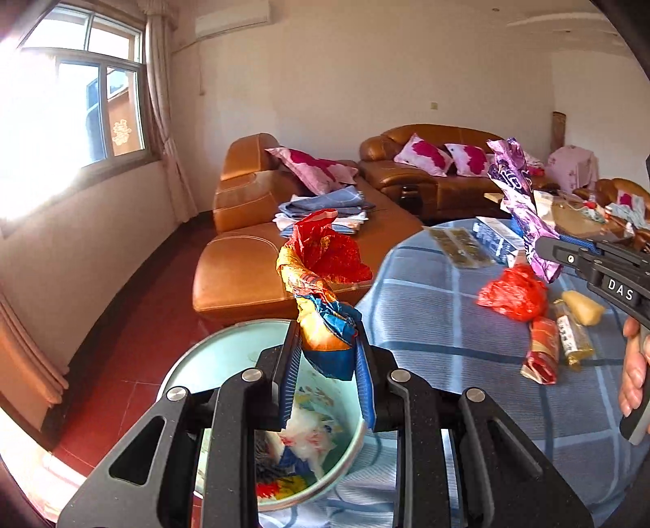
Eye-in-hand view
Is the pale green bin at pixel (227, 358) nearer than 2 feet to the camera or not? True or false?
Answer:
true
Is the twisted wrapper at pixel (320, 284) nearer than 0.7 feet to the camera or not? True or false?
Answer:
true
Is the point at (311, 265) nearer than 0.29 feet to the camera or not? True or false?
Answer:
false
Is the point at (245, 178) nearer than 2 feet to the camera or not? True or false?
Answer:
false
